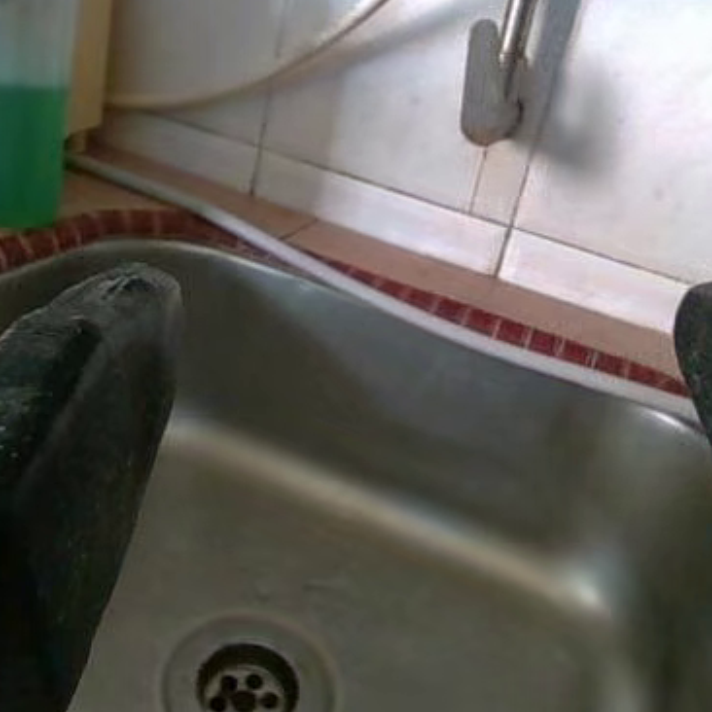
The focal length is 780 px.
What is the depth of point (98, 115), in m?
0.56
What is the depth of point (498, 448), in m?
0.45
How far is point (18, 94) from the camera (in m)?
0.40
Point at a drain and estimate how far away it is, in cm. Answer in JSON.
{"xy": [244, 668], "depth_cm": 38.8}
